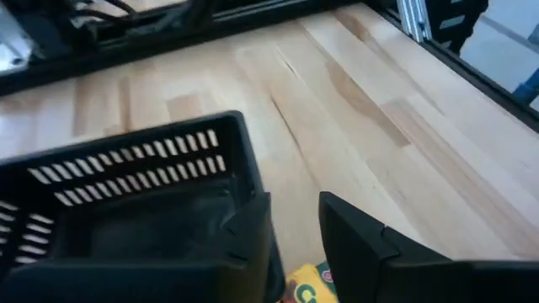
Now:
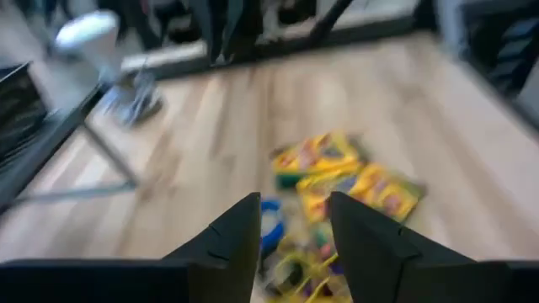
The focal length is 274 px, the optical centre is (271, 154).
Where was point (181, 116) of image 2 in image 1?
out of view
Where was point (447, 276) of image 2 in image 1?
on the gripper
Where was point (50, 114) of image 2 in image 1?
out of view
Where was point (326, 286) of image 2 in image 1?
out of view
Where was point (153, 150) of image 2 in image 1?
out of view
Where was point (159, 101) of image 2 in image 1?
out of view
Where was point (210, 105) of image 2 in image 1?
out of view
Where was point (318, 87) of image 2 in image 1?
hidden
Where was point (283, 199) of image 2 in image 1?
out of view
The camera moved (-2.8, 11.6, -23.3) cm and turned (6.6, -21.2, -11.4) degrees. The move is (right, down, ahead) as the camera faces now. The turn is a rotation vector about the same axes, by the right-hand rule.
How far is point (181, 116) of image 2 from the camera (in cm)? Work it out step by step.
In image 1: out of view, so can't triangulate
Depth by eye ≈ 50.6 cm
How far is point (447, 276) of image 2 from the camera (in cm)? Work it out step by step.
In image 1: it moves with the camera, so can't triangulate
Depth by eye ≈ 4.7 cm
